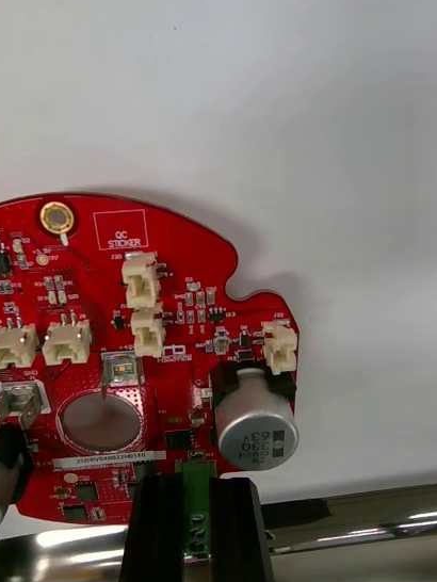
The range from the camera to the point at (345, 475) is 13.5 cm.
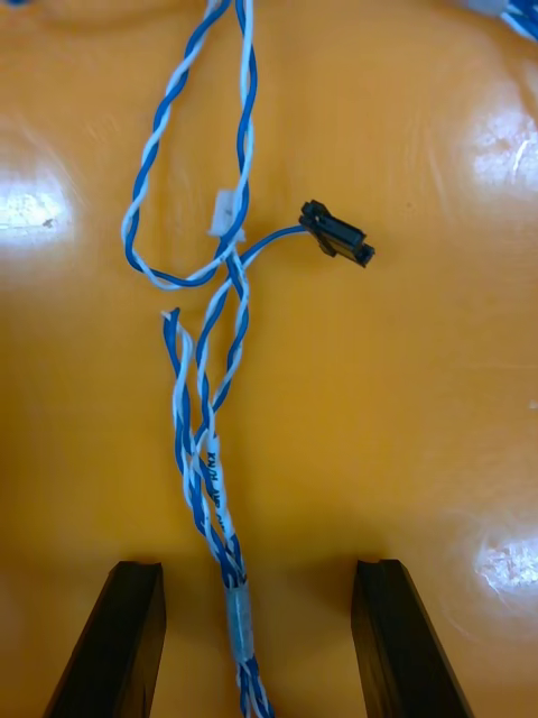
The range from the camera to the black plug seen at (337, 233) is 7.4 cm.
